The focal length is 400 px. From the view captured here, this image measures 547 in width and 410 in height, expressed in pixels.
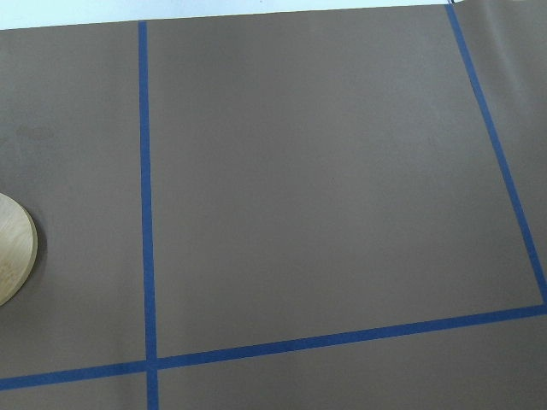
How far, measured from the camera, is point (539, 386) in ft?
1.26

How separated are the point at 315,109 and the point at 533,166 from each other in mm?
264

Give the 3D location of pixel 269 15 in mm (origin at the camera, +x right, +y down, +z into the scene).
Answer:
(-6, -250, 518)

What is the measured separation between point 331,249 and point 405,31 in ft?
1.03

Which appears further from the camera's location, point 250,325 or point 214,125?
point 214,125

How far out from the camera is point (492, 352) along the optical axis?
0.39 meters

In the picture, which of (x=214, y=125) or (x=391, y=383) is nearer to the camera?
(x=391, y=383)

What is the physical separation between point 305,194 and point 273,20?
24.4cm

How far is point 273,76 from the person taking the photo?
0.49m

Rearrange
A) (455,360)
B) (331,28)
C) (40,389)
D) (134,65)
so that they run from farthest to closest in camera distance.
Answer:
1. (331,28)
2. (134,65)
3. (455,360)
4. (40,389)

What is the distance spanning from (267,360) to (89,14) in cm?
48.9

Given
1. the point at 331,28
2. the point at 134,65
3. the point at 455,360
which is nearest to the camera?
the point at 455,360

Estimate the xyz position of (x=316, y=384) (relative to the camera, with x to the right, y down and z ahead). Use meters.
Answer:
(0.040, 0.168, 0.376)

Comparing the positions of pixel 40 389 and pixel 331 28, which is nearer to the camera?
pixel 40 389

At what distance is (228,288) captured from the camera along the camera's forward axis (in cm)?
40.1

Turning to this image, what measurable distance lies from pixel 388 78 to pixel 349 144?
0.357ft

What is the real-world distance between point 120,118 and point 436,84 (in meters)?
0.38

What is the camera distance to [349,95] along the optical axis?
0.48m

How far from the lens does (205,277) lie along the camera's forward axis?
404mm

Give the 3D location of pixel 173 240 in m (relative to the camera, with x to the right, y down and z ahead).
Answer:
(-0.104, 0.035, 0.414)

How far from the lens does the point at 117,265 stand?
1.322 ft

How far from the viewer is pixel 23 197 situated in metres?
0.42

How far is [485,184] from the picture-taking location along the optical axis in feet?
1.49
